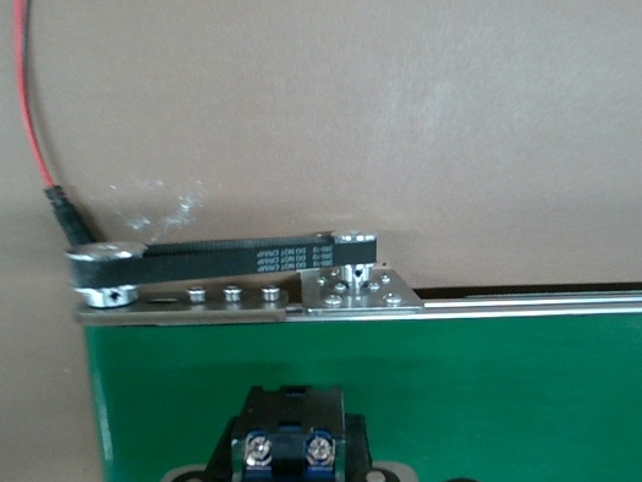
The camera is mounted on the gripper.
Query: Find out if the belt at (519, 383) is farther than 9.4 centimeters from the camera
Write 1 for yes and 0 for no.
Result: 1
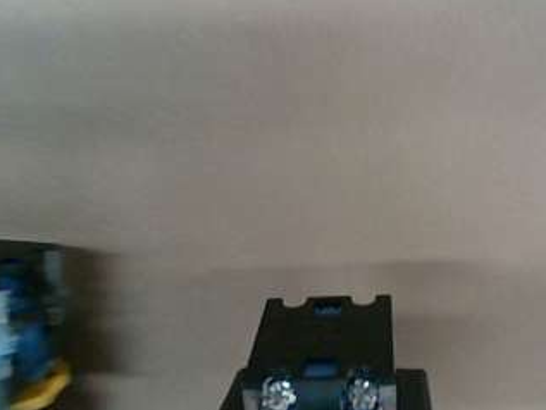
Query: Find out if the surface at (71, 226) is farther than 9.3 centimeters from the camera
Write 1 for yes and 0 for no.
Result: 1
